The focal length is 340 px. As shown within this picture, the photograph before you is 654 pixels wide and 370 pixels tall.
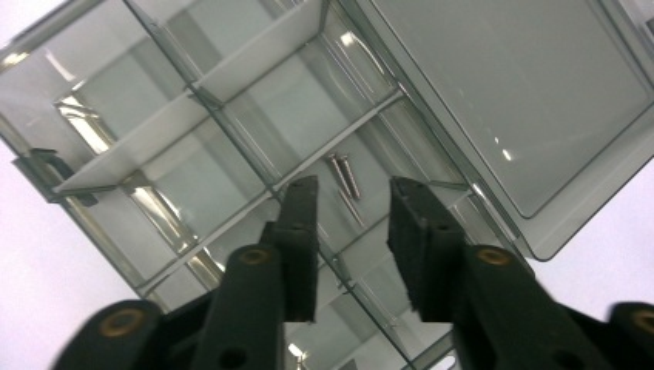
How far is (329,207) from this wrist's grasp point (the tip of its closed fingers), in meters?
0.057

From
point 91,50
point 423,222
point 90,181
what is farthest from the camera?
point 91,50

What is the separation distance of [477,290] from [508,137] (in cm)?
13.3

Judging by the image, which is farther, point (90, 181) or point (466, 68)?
point (466, 68)

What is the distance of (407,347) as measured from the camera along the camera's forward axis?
178 millimetres

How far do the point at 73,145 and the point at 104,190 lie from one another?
0.093 feet

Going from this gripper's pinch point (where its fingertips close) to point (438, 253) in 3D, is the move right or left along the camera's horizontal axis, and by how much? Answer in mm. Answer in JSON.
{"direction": "right", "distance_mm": 17}

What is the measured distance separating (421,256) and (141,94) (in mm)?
150

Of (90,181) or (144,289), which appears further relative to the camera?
(144,289)

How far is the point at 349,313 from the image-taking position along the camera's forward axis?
17.3 centimetres

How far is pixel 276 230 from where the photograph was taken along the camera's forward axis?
7.6 centimetres

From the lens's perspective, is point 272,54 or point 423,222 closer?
point 423,222

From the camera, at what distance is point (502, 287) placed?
0.202ft

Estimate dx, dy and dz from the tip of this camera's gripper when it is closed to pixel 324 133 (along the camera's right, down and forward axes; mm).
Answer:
(-10, -32, 54)

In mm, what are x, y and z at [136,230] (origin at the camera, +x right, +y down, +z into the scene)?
(-93, 22, 163)

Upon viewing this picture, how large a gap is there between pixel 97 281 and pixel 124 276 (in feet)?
0.054

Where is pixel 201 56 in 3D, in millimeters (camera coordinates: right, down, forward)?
(-60, -62, 160)

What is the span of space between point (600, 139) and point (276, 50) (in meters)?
0.170

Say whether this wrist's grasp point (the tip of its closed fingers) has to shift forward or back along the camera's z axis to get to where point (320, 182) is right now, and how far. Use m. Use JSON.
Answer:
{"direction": "forward", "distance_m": 0.056}

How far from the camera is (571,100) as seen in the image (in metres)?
0.171

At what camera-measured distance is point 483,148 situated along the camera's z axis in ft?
0.555

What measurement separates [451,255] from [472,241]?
0.362 ft

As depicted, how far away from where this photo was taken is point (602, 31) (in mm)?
169

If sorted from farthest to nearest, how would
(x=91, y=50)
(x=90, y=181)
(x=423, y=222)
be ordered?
(x=91, y=50) → (x=90, y=181) → (x=423, y=222)

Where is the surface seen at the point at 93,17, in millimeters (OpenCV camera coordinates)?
(-109, -78, 156)

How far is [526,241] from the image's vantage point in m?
0.147

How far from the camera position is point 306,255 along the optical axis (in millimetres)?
76
